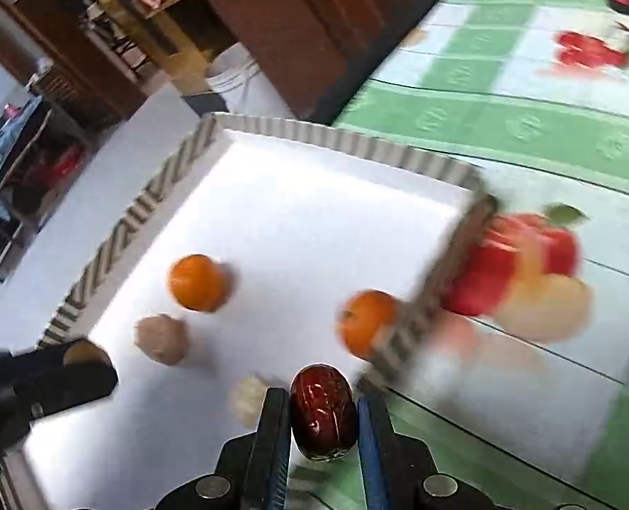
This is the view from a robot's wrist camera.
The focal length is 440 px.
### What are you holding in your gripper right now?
A wrinkled dark red jujube

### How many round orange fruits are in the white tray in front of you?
Two

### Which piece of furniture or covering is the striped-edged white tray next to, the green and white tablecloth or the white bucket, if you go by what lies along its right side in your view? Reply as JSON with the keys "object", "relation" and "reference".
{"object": "striped-edged white tray", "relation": "next to", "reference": "green and white tablecloth"}

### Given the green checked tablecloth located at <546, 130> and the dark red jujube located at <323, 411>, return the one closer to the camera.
dark red jujube

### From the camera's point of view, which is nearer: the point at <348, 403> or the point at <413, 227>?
point at <348, 403>

